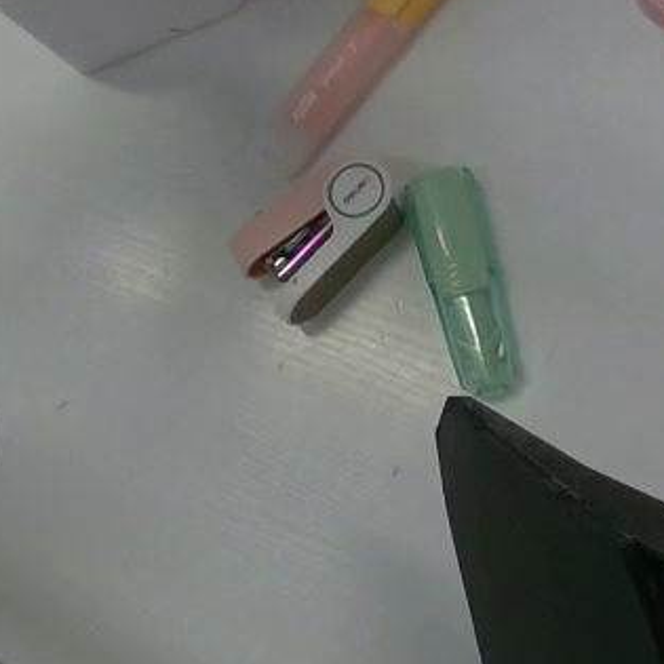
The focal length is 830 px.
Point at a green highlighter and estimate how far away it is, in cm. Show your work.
Position in the image: (443, 199)
Edge pixels: (435, 172), (492, 397)
Size in the image = √((492 − 435)² + (397 − 172)²) = 232 px
Real size ≈ 8.4 cm
Distance from the camera = focal length × real size ÷ size in the image = 830 × 8.4 ÷ 232 = 30.1 cm
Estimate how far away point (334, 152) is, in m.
0.33
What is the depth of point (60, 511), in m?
0.35
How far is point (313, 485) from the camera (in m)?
0.31
